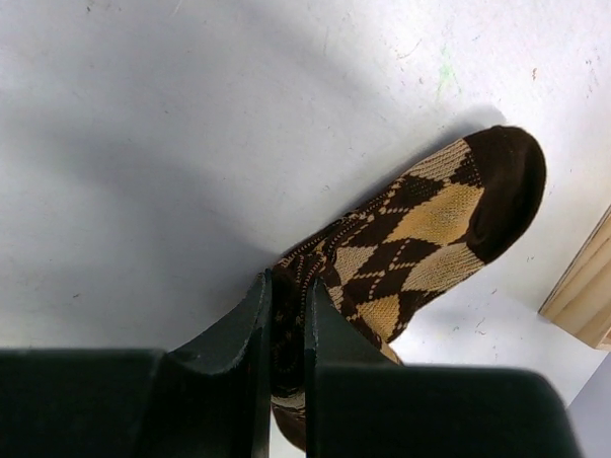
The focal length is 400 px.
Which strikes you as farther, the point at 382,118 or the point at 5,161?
the point at 382,118

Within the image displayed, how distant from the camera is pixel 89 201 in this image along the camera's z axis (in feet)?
0.36

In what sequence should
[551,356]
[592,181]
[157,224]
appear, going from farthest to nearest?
[551,356], [592,181], [157,224]

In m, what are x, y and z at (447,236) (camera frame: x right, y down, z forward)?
(0.066, 0.004, 0.183)

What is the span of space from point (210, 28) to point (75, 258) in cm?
7.5

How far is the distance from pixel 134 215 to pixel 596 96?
0.26 metres

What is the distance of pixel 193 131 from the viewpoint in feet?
0.38

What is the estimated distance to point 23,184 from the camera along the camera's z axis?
100mm

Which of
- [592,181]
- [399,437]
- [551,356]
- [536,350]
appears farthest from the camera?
[551,356]

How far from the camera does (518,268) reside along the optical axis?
279 mm

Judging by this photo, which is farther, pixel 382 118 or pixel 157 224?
pixel 382 118

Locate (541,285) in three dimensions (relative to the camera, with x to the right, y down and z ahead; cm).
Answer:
(19.4, 4.6, 32.0)

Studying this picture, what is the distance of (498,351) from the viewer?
33.4cm

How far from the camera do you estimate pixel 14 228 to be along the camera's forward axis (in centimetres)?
10.3

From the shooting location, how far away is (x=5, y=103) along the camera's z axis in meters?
0.09

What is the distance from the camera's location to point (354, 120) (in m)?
0.15

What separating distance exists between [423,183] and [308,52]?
0.07 meters

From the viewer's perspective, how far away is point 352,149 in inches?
5.94

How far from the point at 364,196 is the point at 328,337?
90mm

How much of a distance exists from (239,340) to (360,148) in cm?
9.4

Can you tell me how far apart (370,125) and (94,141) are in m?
0.09

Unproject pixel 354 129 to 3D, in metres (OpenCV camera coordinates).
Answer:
(0.018, -0.037, 0.147)

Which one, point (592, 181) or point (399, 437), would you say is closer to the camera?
point (399, 437)
